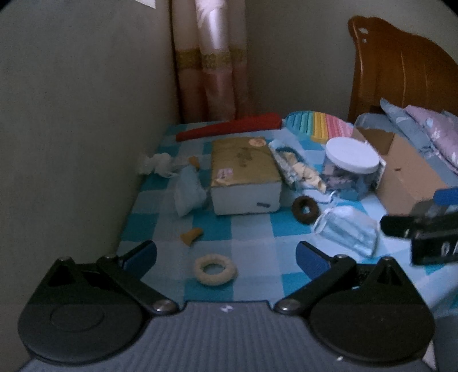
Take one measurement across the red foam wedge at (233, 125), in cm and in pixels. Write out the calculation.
Real size ≈ 26.6 cm
Edge pixels: (177, 133), (282, 119)
Size in the image = √((282 − 177)² + (133 − 119)²) = 106 px
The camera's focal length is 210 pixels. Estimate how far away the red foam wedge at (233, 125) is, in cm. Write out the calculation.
Depth = focal length × real size ÷ size in the image = 210 × 26.6 ÷ 106 = 52.7 cm
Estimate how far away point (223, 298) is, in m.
0.210
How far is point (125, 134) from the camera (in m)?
0.318
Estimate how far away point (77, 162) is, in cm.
19.7
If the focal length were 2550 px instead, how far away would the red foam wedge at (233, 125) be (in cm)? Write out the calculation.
Depth = focal length × real size ÷ size in the image = 2550 × 26.6 ÷ 106 = 639.9 cm
